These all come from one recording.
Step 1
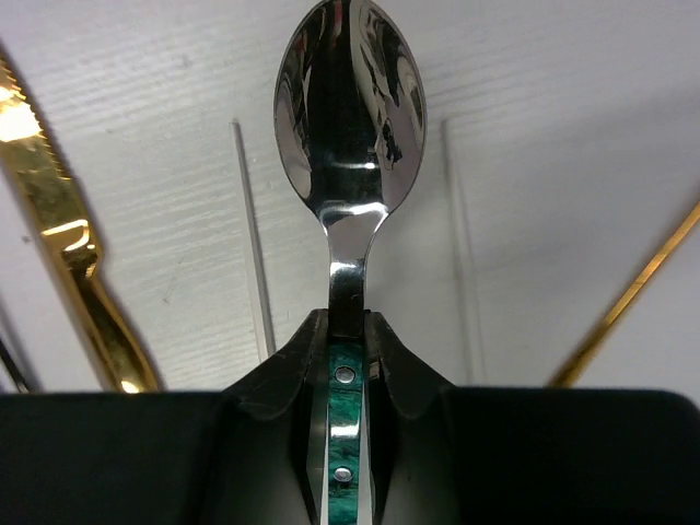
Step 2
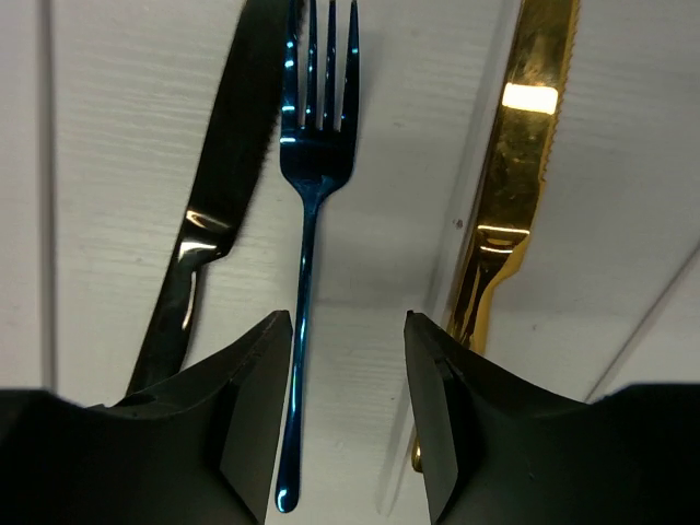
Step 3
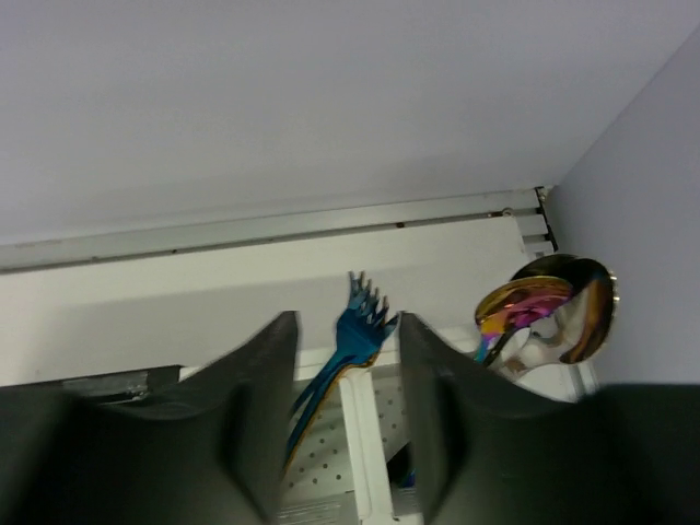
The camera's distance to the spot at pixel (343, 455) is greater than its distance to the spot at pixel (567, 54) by 4.3 cm.
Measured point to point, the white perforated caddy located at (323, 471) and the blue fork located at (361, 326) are 16.9 cm apart.
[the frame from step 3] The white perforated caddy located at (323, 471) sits 31.5 cm from the camera.
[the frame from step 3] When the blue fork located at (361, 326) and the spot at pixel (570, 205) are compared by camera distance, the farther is the spot at pixel (570, 205).
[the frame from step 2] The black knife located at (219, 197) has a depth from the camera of 14.2 cm.
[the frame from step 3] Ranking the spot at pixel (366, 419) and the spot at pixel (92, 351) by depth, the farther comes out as the spot at pixel (92, 351).
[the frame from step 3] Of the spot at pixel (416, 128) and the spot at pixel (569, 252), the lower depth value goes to the spot at pixel (416, 128).
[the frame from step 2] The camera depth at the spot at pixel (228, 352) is 10.3 cm.
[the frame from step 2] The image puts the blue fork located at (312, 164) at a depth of 13.6 cm.
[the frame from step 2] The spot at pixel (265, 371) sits 10.9 cm from the camera.
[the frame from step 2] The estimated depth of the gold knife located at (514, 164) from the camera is 13.5 cm.
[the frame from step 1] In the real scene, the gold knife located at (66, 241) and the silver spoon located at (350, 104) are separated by 12.3 cm, point to point.
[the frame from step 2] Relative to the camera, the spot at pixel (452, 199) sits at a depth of 14.2 cm.
